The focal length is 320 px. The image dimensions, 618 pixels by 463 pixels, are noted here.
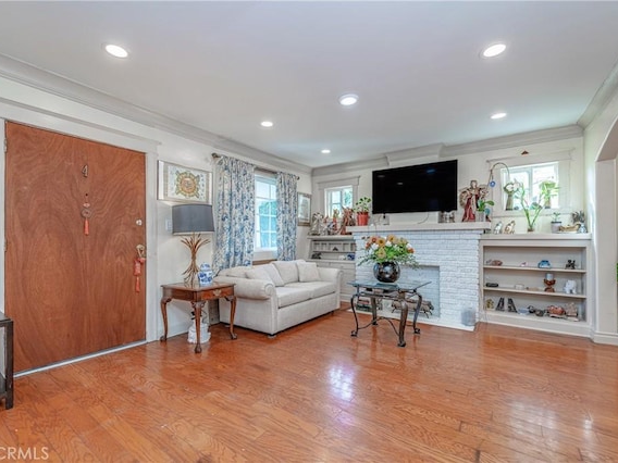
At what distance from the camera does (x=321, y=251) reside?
613cm

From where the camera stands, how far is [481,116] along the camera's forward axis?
3.65m

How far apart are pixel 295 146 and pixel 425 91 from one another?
6.96 feet

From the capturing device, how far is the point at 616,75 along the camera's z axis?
107 inches

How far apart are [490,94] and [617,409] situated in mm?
2650

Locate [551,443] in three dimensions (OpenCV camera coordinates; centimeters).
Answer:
(133, 117, 180)

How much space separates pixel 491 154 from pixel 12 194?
5.45 meters

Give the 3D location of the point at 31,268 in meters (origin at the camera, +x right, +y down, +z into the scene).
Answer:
(-2.31, 0.31, 2.55)

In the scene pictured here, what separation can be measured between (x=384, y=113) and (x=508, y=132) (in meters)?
1.90

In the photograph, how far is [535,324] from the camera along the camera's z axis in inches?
158

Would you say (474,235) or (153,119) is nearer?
(153,119)

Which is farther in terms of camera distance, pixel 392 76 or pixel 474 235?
pixel 474 235

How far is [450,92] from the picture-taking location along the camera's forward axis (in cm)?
302

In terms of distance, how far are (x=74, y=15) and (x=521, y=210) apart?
5.12m

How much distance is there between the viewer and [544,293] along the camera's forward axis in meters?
4.01

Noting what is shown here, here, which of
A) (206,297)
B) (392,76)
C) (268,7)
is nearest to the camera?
(268,7)

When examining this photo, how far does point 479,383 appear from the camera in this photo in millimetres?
2520

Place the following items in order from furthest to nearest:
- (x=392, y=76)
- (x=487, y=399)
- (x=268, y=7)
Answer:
(x=392, y=76) > (x=487, y=399) > (x=268, y=7)

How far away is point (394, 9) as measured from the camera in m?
1.89

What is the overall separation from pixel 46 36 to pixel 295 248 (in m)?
4.18

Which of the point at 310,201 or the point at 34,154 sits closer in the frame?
the point at 34,154

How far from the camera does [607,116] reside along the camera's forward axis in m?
3.17

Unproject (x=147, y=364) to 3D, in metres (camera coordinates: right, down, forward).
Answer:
(-1.45, 1.19, 2.79)
